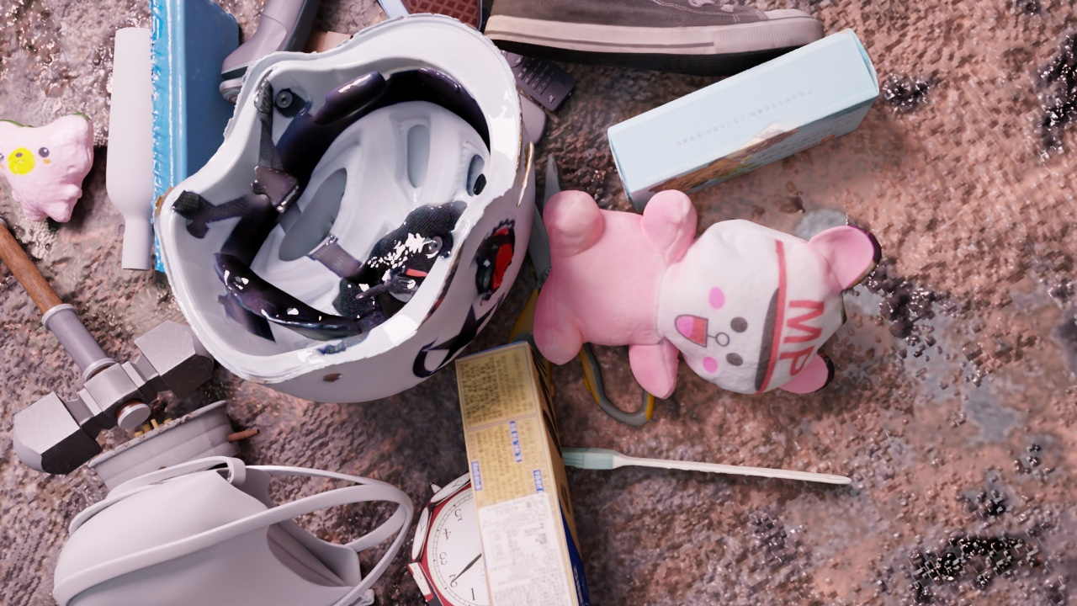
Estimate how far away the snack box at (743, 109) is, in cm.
53.7
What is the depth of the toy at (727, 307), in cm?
51.9
